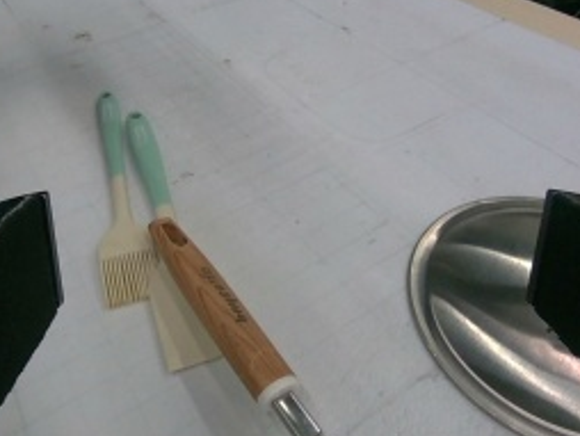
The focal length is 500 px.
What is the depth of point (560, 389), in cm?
21.1
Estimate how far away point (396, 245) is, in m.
0.279
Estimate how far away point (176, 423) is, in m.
0.218
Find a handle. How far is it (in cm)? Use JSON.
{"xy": [254, 359], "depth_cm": 20.7}
